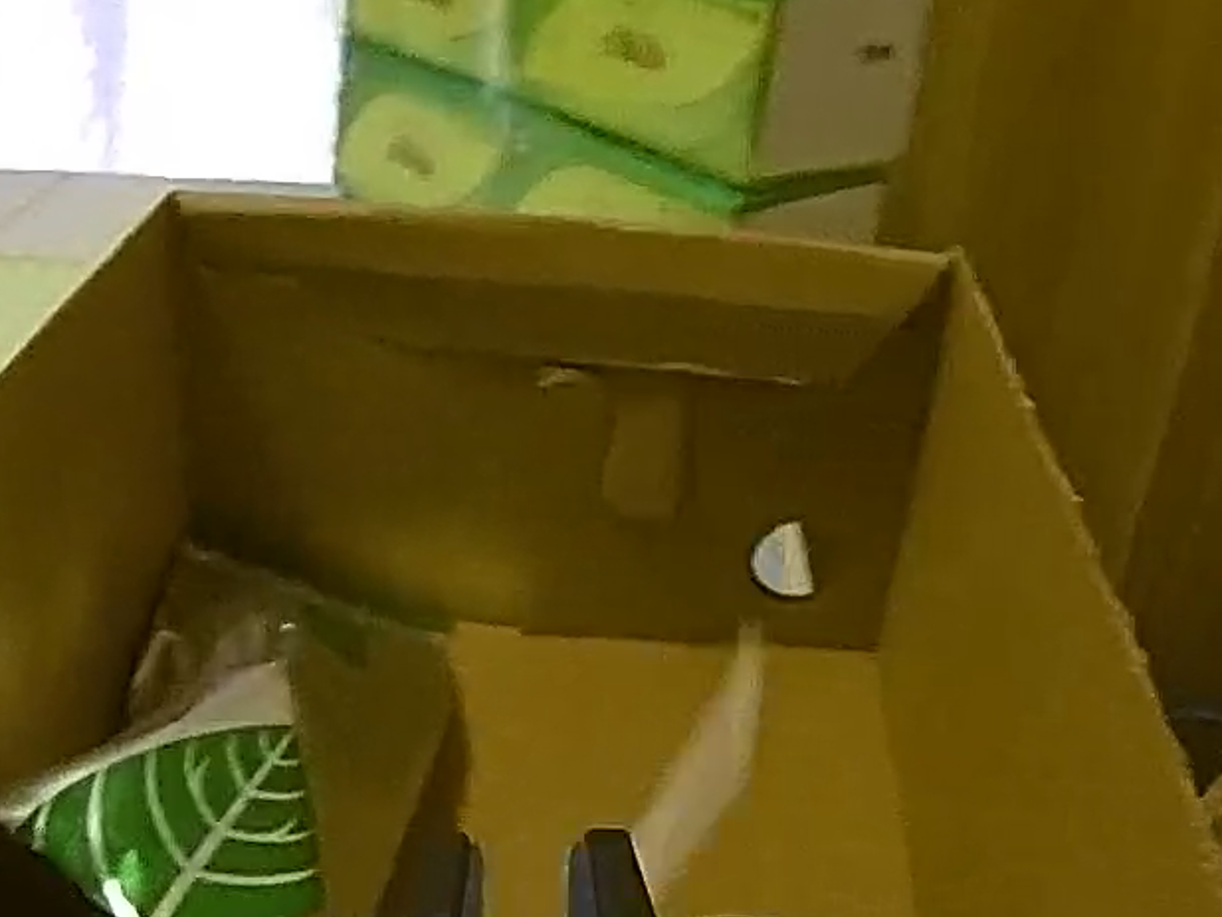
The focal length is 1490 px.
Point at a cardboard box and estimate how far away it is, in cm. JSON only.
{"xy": [743, 72], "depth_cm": 49.7}
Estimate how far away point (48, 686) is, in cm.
31.5
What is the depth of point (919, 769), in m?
0.358
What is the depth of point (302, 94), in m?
1.566
